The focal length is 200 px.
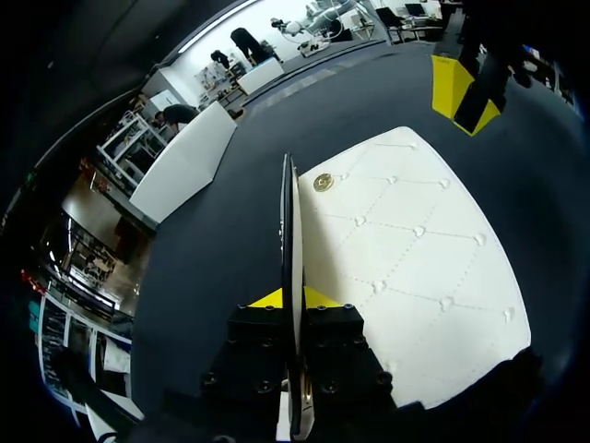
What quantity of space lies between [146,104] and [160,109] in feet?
1.505

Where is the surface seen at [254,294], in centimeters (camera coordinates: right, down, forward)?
(-4.5, 8.5, 20.7)

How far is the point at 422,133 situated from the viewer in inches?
8.18

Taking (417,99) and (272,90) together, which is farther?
(272,90)

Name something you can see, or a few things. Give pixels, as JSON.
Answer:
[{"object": "white quilted bag", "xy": [406, 250]}]

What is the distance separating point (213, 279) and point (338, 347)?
240mm

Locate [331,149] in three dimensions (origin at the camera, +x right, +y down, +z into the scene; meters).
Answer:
(0.057, -0.109, 0.287)

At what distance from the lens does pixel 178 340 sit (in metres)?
0.224

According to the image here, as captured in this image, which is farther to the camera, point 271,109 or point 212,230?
point 271,109

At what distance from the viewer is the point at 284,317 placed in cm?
8.6

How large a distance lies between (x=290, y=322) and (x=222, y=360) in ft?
0.124

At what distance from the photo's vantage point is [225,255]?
27.5 cm

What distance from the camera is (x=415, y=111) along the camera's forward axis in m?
0.239

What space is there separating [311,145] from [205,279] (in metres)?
0.282

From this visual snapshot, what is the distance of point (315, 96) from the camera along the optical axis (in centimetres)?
47.9

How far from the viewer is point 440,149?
0.591 ft

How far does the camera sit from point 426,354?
0.297 feet

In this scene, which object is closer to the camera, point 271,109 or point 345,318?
point 345,318
